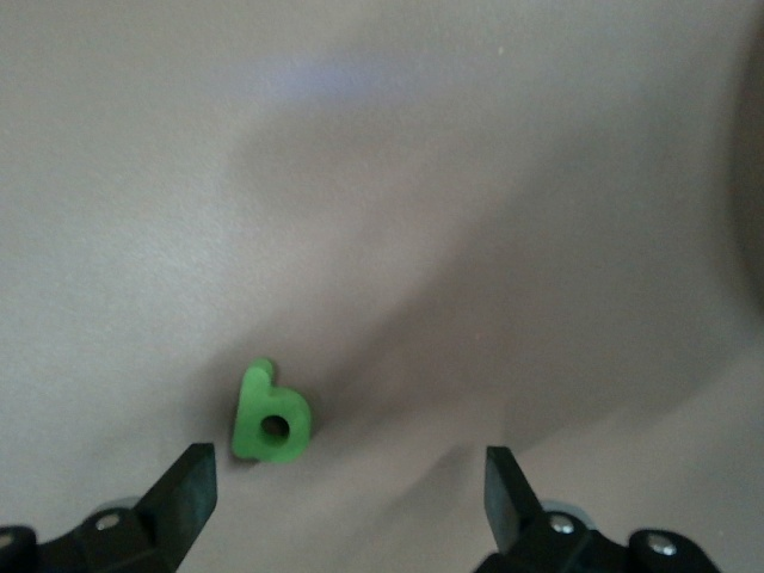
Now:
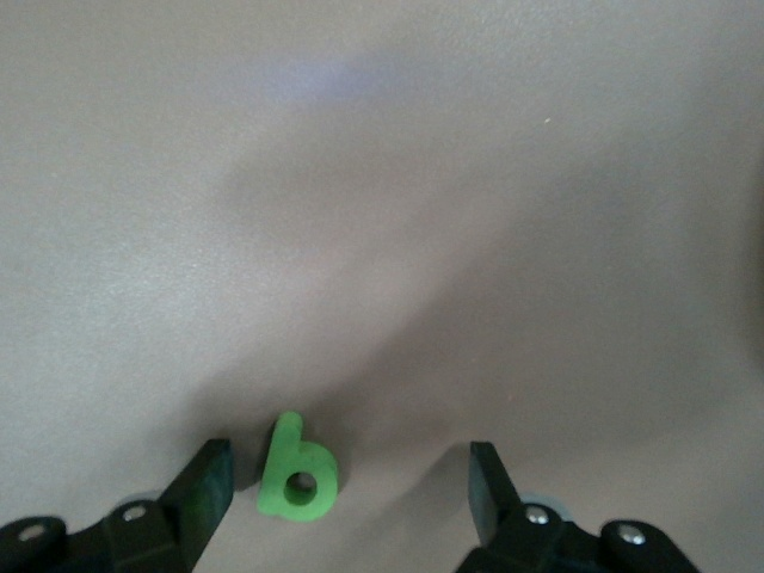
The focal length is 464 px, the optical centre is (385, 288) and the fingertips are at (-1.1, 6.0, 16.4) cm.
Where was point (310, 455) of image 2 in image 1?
[281, 399]
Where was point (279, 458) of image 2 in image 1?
[251, 403]
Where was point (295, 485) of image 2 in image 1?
[268, 427]
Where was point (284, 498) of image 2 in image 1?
[258, 440]
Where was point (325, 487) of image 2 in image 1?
[297, 429]
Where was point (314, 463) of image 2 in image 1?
[285, 406]
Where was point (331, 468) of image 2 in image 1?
[302, 411]
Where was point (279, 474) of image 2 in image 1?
[252, 418]
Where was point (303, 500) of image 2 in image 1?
[277, 442]
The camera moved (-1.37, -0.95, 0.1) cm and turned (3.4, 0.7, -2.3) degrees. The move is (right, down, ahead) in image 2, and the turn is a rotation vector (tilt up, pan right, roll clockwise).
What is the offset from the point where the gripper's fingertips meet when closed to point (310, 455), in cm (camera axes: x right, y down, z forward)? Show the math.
Same point in image 1: (281, 399)
Lens distortion: small
With the camera's turn undone = (281, 399) rotated by (-3.4, -0.7, 2.3) degrees = (268, 424)
Shift in x = 268 - 310 = -42 px
Pixels from centre = 268 - 385 = -117 px
Depth = (focal length * move right - pixels from centre * move ahead) / shift = (464 * (-1.37) - (-117) * 0.1) / (-42) = (-635.68 - (-11.7)) / (-42) = -623.98 / (-42) = 14.9 cm
Right of the camera = (x - centre x) * depth / focal length = (310 - 385) * 14.9 / 464 = -2.4 cm
Down from the camera = (y - centre y) * depth / focal length = (455 - 288) * 14.9 / 464 = 5.4 cm
From the fingertips = (right, down, depth) - fingertips = (-2.4, 5.4, 14.9) - (-1.1, 6.0, 16.4) = (-1.3, -0.6, -1.5) cm
Between the fingers? yes
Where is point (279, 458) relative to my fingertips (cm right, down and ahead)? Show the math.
Same point in image 1: (251, 403)
Lens distortion: small
With the camera's turn undone = (251, 403) rotated by (-3.4, -0.7, 2.3) degrees = (237, 427)
Shift in x = 237 - 279 = -42 px
Pixels from centre = 237 - 385 = -148 px
Depth = (focal length * move right - pixels from centre * move ahead) / shift = (464 * (-1.37) - (-148) * 0.1) / (-42) = (-635.68 - (-14.8)) / (-42) = -620.88 / (-42) = 14.8 cm
Right of the camera = (x - centre x) * depth / focal length = (279 - 385) * 14.8 / 464 = -3.4 cm
Down from the camera = (y - centre y) * depth / focal length = (458 - 288) * 14.8 / 464 = 5.4 cm
From the fingertips = (right, down, depth) - fingertips = (-3.4, 5.4, 14.8) - (-1.1, 6.0, 16.4) = (-2.3, -0.6, -1.6) cm
Between the fingers? maybe
